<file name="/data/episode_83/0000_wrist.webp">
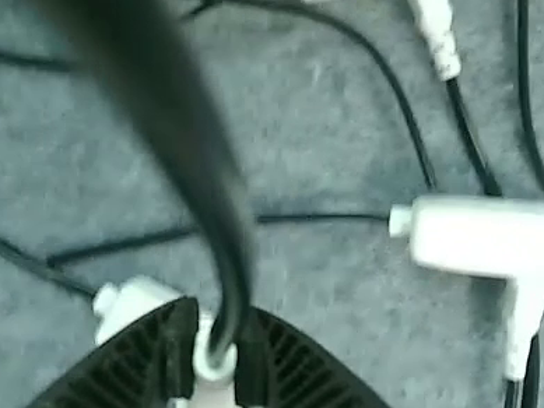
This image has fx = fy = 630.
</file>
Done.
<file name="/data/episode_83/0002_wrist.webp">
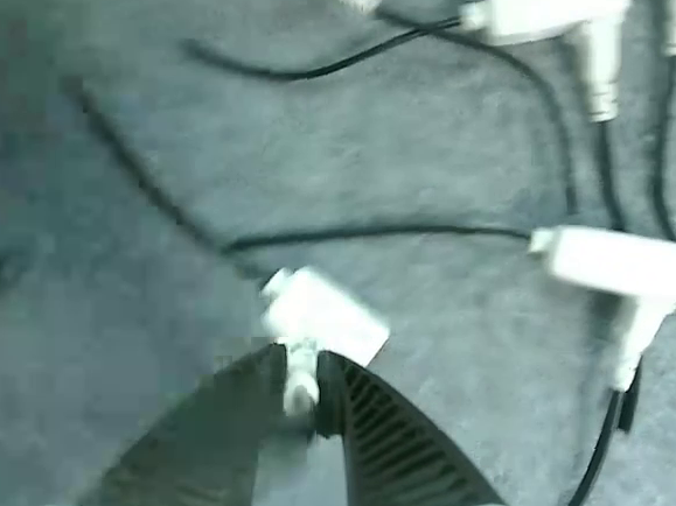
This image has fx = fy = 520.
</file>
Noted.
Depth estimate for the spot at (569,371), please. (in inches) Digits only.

8.9

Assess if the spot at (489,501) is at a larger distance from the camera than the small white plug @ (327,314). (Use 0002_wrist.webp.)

No.

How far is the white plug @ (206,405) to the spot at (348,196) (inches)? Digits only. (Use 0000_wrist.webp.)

4.8

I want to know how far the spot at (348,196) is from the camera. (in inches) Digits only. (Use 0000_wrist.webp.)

9.0

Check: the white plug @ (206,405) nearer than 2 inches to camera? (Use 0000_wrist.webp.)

No.

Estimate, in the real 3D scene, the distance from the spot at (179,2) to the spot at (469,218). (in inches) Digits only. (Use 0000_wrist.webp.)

4.9

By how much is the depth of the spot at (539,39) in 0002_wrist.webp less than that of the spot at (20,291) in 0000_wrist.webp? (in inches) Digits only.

1.3

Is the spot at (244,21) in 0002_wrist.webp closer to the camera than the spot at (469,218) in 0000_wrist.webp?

No.

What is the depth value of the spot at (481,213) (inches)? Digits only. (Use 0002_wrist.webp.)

8.9

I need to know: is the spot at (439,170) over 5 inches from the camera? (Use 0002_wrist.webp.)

Yes.

